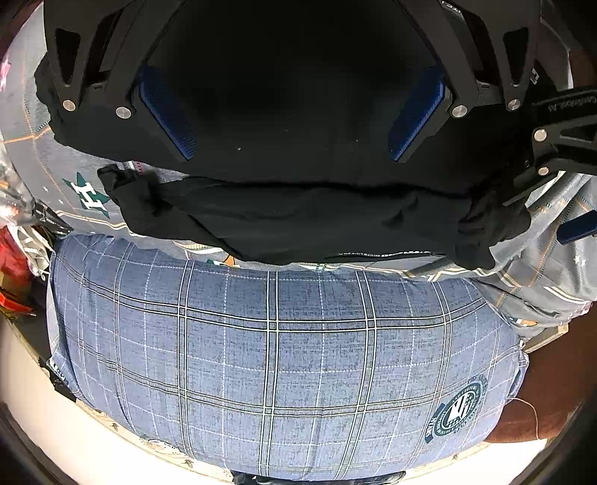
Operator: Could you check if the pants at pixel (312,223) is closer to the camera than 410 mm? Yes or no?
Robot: yes
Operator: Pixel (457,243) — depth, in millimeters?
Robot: 169
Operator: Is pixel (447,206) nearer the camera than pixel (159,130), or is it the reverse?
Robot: pixel (159,130)
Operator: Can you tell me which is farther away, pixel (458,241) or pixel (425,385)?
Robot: pixel (425,385)
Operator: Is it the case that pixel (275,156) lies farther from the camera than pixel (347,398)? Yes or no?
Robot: no
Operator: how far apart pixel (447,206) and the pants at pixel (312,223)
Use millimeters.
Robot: 116
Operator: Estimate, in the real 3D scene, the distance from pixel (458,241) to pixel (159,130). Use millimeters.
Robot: 231
